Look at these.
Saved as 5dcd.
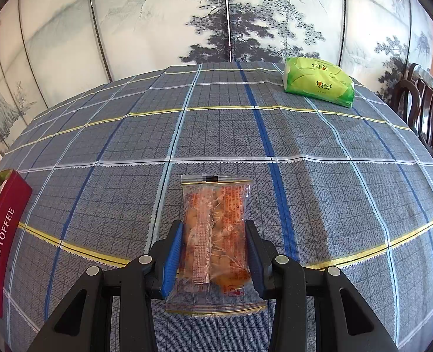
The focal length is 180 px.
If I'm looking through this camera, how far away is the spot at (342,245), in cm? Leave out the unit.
10.9
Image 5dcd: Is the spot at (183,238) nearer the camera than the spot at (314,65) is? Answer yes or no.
Yes.
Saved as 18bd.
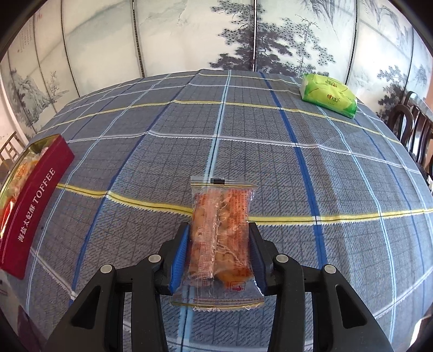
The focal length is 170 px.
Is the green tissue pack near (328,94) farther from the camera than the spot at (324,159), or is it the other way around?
green tissue pack near (328,94)
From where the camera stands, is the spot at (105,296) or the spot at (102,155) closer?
spot at (105,296)
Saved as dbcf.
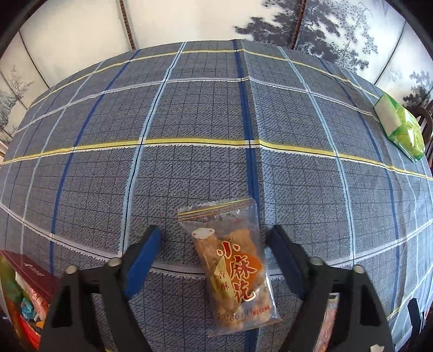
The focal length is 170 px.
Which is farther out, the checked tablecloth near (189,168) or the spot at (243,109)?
spot at (243,109)
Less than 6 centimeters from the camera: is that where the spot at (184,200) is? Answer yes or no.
No.
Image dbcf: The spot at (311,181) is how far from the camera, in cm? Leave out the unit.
13.4
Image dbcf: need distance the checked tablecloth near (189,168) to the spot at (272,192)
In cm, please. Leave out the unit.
7.1
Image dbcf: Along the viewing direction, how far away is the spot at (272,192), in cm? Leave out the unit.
12.9
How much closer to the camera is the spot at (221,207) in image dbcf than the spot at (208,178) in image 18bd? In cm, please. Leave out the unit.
4.7
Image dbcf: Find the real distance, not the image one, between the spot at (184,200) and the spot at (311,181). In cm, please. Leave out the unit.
11.4
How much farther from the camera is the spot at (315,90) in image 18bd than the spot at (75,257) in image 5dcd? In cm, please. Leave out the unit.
15.3
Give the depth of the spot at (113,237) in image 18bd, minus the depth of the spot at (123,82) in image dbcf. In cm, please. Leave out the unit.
-7.1
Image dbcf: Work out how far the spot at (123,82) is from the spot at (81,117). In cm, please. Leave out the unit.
8.5
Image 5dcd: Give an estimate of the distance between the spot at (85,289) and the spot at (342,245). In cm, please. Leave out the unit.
16.5
